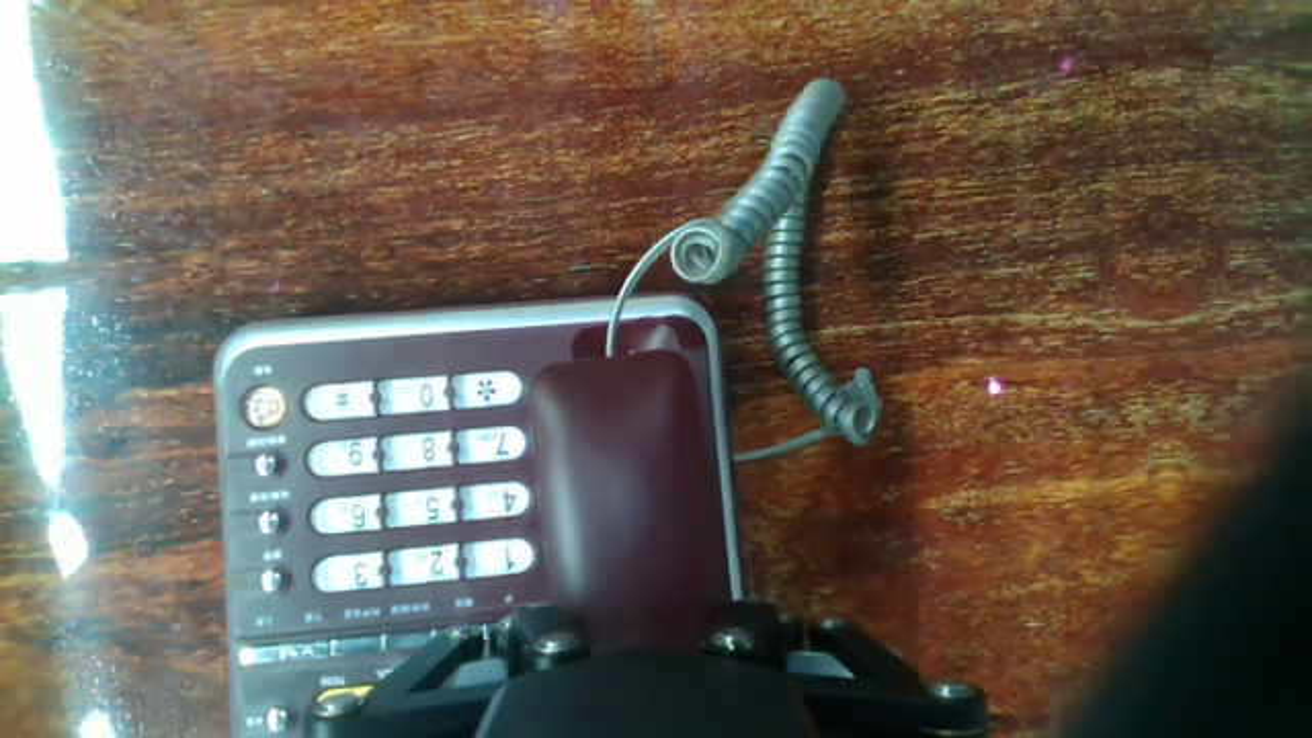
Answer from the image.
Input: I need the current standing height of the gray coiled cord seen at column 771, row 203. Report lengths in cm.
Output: ~6.7cm
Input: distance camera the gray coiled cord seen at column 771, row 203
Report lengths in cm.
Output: ~30.2cm
